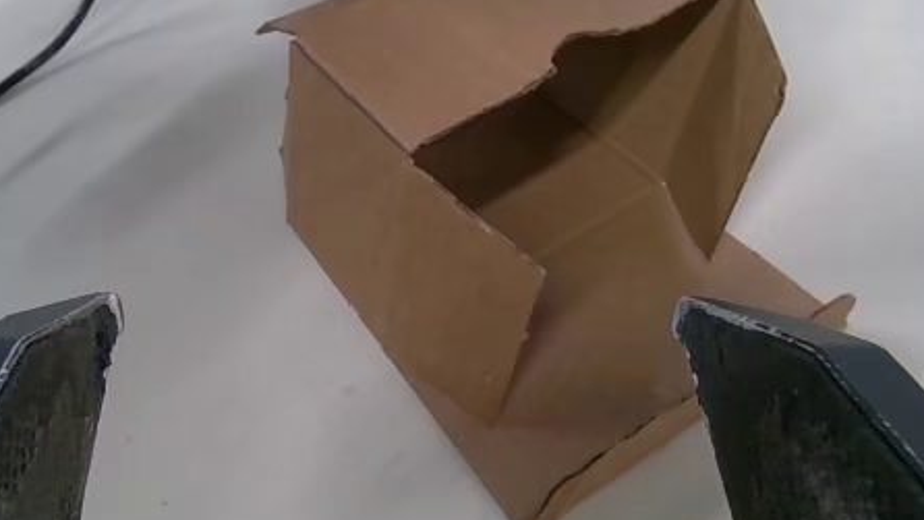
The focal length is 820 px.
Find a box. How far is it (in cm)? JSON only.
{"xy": [550, 199], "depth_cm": 24.3}
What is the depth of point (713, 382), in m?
0.096
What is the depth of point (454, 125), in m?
0.179
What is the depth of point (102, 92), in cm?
33.1
